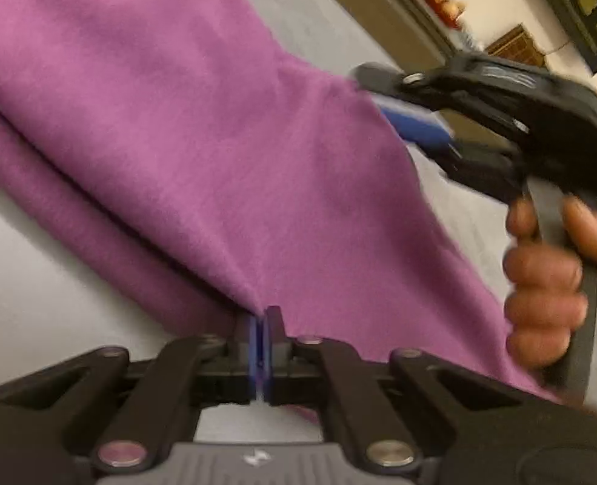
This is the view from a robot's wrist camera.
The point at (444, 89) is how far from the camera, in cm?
21.1 centimeters, roughly.
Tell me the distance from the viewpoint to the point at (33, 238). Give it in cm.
Roughly 12.4 centimeters.
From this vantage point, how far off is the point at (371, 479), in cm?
Somewhere near 5.7 centimeters.
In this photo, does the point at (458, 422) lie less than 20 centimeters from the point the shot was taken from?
Yes
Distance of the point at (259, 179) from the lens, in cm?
18.3 centimeters or so.
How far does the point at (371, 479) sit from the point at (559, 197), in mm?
Best guess: 203 millimeters.
